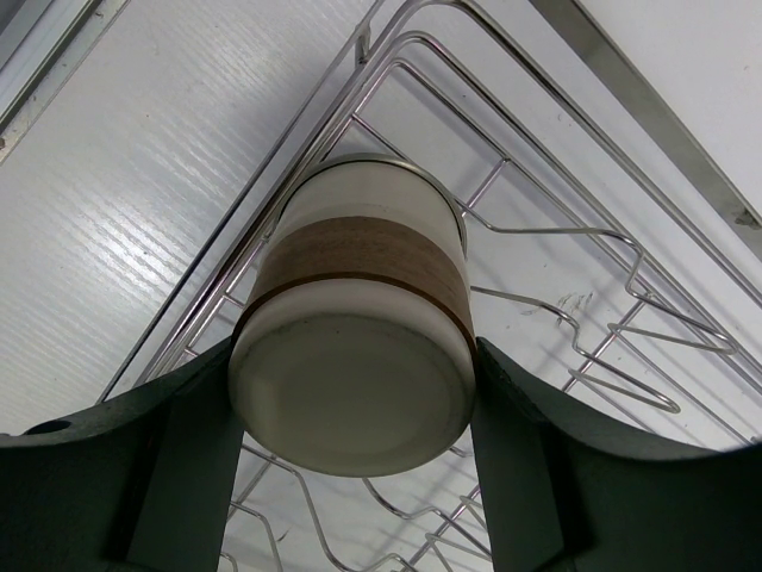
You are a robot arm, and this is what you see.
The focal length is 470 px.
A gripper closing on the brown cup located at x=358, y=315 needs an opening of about 0.06 meters.
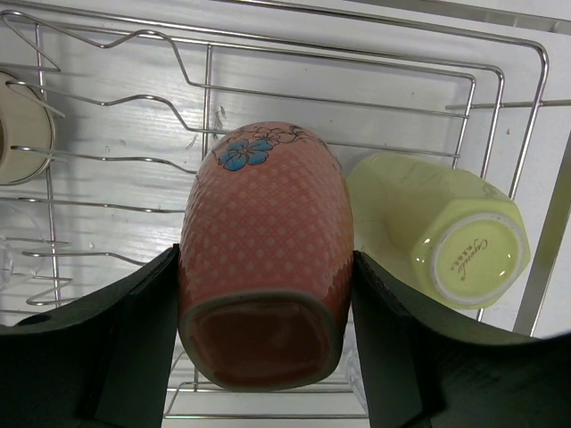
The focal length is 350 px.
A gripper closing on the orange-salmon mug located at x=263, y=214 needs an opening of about 0.06 meters.
